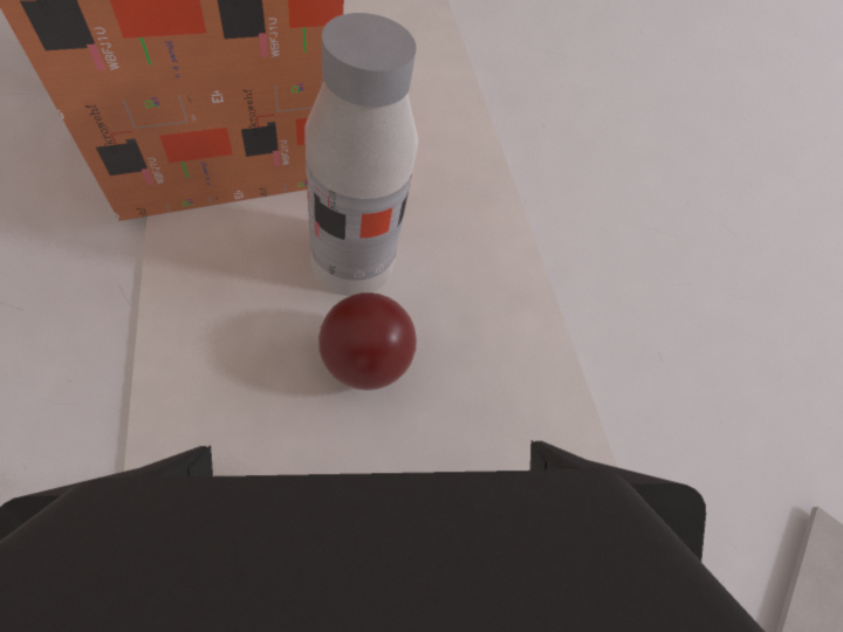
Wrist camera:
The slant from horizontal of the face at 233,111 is 90°.
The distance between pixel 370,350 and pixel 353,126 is 8.3 centimeters.
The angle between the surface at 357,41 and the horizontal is 0°.
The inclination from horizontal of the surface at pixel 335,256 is 90°.
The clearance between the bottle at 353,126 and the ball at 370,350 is 1.5 centimeters.
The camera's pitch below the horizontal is 59°.
